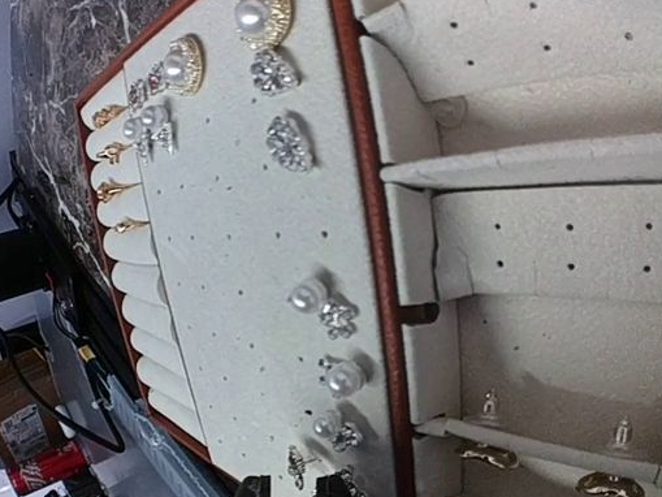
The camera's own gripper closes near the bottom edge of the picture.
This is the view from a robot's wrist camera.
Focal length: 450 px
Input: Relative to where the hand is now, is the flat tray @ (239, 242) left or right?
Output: Left.
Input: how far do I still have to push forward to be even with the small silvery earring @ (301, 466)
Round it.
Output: ~1 cm.
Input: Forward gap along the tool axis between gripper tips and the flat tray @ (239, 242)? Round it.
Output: ~3 cm.
